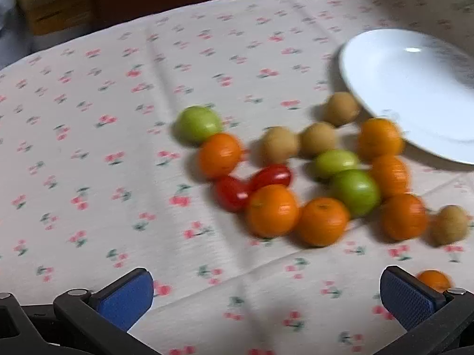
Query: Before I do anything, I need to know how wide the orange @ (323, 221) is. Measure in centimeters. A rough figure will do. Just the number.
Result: 3
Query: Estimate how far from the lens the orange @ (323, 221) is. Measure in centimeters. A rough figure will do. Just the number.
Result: 21
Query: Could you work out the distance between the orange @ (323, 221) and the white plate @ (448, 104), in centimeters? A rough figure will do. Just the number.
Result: 21
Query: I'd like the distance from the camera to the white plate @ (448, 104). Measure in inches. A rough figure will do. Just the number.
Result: 12
